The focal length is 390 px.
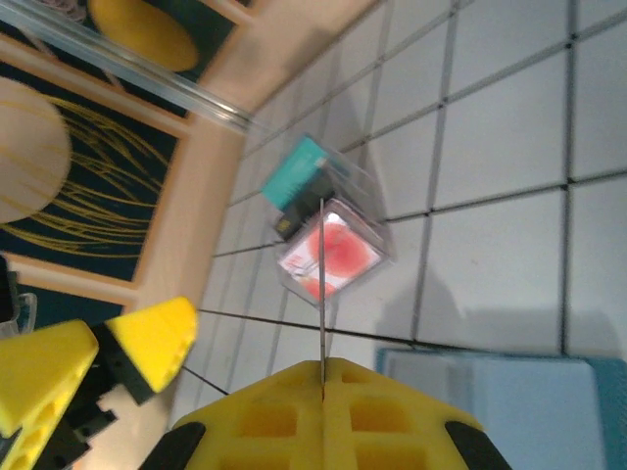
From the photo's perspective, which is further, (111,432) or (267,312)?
(111,432)

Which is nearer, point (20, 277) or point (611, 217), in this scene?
point (611, 217)

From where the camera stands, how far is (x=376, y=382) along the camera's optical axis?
0.08m

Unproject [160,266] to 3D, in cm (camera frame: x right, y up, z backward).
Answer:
(-29.8, -5.4, -75.1)

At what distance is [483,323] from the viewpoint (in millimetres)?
236

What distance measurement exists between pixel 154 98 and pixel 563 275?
0.80 m

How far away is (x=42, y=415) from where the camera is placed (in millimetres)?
142

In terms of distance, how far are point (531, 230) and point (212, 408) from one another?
0.22m

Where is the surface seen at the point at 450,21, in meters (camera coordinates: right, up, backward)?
(0.126, 0.201, -0.353)

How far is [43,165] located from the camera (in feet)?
2.19

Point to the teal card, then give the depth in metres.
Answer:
(293, 174), 0.374 metres

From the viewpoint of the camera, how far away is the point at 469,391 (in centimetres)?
21.9

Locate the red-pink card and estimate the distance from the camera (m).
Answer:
(333, 250), 0.330 m

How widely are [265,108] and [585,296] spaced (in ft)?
2.14

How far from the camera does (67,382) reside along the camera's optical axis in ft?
0.47

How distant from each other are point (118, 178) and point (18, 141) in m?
0.16

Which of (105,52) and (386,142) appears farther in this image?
(105,52)

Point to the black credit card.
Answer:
[322, 294]

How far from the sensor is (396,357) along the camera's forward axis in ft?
0.92

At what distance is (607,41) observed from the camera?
226 mm
